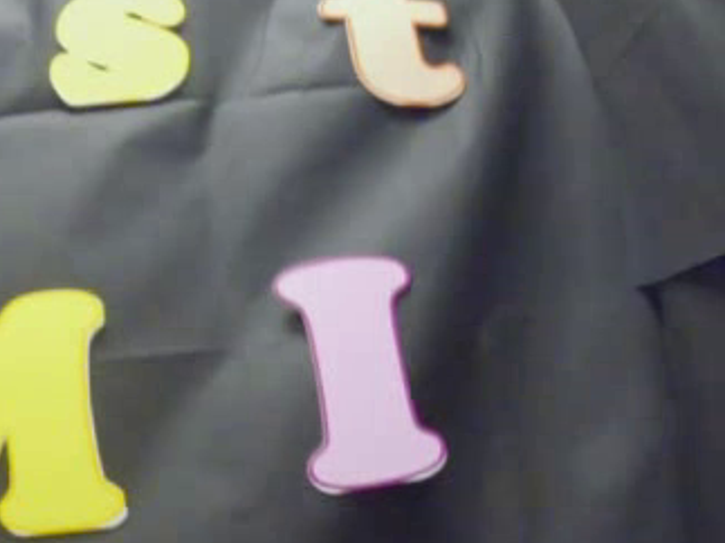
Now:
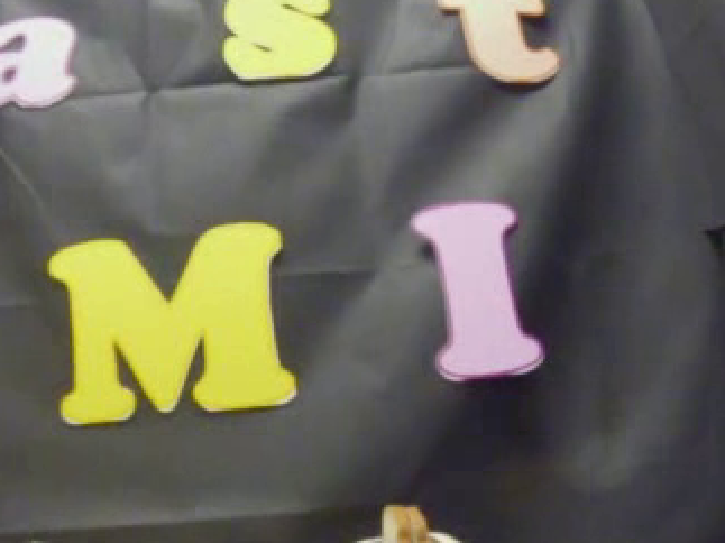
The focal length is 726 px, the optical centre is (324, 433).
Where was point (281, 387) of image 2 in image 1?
[108, 505]
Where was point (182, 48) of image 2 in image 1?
[3, 69]
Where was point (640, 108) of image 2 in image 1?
[561, 139]
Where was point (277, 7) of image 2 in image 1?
[120, 17]
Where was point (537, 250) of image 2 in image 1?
[435, 317]
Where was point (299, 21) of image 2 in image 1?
[146, 33]
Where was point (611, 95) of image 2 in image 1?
[526, 122]
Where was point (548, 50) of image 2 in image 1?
[451, 67]
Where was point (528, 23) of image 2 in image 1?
[427, 35]
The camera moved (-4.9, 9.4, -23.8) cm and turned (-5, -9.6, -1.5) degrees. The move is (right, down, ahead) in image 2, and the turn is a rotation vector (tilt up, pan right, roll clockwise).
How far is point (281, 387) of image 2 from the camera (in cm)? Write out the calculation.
Match in image 1: (108, 505)
Lens distortion: too large to triangulate
Depth ≈ 105.6 cm
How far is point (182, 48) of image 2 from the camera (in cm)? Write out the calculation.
Match in image 1: (3, 69)
Lens distortion: too large to triangulate
Depth ≈ 104.3 cm
